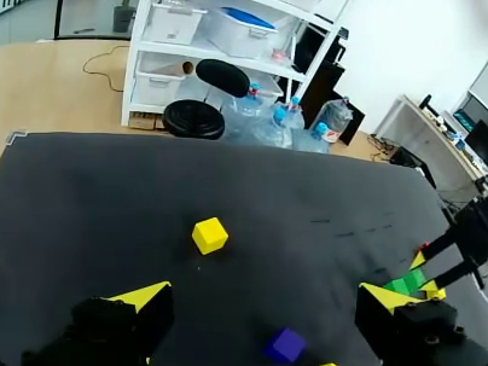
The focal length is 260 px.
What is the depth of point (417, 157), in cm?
260.0
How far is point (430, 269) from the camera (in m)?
0.468
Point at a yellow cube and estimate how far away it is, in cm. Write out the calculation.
Position in the image: (210, 236)
Opposite edges: (195, 242), (223, 228)
Apparent size = √((223 - 195)² + (242 - 228)²) = 31 px
True size ≈ 3.8 cm
Distance = focal length · true size / apparent size = 260 · 3.8 / 31 = 31.9 cm
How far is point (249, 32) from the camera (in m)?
1.198
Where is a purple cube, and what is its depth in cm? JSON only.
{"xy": [289, 344], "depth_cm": 23.5}
